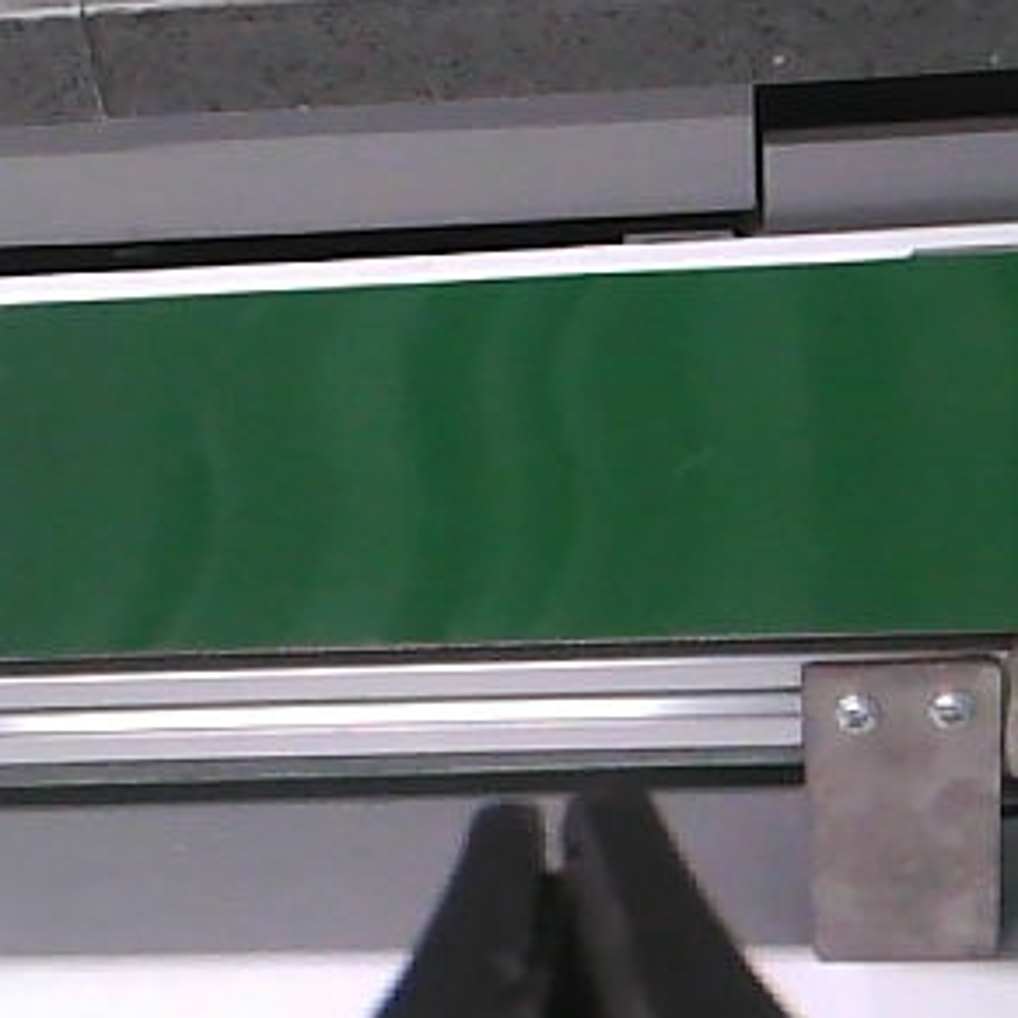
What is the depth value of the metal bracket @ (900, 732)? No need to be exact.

Roughly 29 cm from the viewpoint.

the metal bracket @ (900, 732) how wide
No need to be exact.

Best guess: 3 cm.

